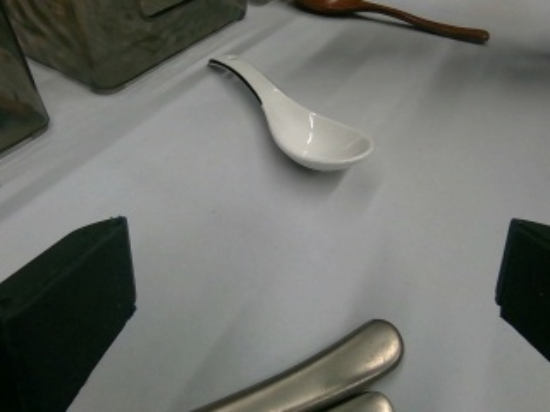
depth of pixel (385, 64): 275 mm
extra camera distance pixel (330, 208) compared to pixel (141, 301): 40 mm
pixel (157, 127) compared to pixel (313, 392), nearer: Pixel (313, 392)
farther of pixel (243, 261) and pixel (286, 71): Pixel (286, 71)
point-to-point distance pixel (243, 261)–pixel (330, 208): 52 mm
